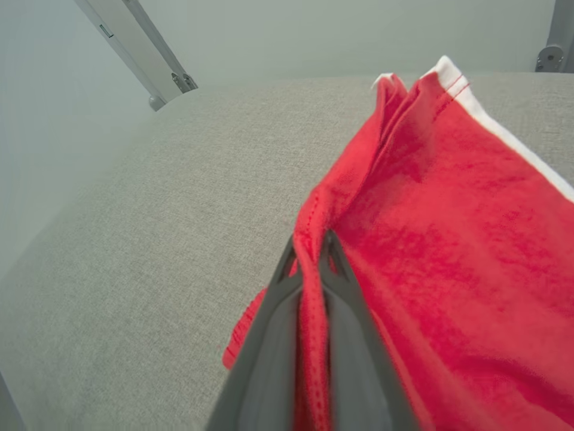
The estimated depth of pixel <93, 237> from the camera is 14.0 inches.
Seen from the camera, pixel <140, 339> lies at a depth of 9.4 inches.
From where the picture was taken, pixel <250, 186> is about 11.3 inches away.
Pixel <183, 351> sits 8.5 inches from the camera.
Seen from the camera, pixel <119, 391> lies at a depth of 8.8 inches.
